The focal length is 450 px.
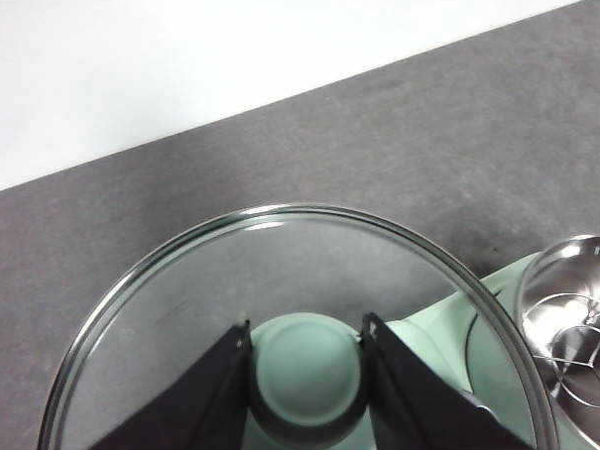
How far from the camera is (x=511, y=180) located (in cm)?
51.4

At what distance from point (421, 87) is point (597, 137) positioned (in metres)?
0.224

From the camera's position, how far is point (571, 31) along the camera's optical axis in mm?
657

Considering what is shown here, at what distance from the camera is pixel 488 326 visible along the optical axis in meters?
0.163

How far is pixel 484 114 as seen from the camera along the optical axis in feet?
1.848

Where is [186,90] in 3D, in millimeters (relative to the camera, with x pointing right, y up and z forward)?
(-122, 145, 490)

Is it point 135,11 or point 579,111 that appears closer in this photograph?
point 135,11

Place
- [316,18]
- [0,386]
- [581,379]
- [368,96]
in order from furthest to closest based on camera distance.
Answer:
1. [368,96]
2. [316,18]
3. [0,386]
4. [581,379]

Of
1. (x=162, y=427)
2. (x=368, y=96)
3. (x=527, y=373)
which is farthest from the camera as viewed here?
(x=368, y=96)

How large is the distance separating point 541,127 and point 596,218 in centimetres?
13.3

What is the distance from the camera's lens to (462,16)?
23.73 inches

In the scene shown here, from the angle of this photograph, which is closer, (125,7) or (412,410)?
(412,410)

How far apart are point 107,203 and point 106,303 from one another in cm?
34.8

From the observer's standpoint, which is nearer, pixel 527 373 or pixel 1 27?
pixel 527 373

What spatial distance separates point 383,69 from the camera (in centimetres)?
59.2

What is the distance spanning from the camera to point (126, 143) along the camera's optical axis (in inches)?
20.05

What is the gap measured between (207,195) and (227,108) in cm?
11.9

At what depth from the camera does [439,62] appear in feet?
1.985

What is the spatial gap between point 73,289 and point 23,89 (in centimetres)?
18.6

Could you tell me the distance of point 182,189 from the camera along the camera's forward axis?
491 millimetres

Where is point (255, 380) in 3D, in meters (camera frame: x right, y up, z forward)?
(-0.010, -0.034, 0.100)

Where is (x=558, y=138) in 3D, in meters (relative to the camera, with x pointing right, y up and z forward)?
(0.317, 0.107, 0.550)

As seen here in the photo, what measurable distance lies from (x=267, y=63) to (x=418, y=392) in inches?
18.94
